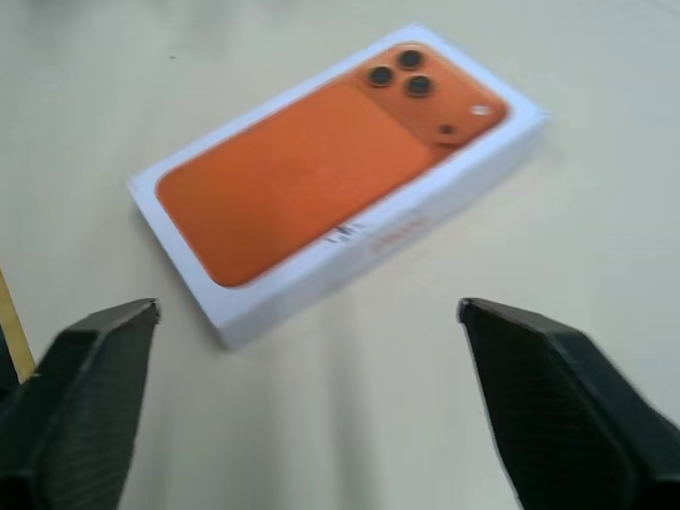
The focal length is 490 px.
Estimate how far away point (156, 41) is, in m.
0.318
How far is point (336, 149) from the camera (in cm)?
21.1
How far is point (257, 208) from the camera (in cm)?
20.2
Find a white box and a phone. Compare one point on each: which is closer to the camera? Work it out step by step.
White box: pixel (245, 311), depth ≈ 18.0 cm
Phone: pixel (267, 192), depth ≈ 20.5 cm
Comparison: 18.0 < 20.5
Answer: white box
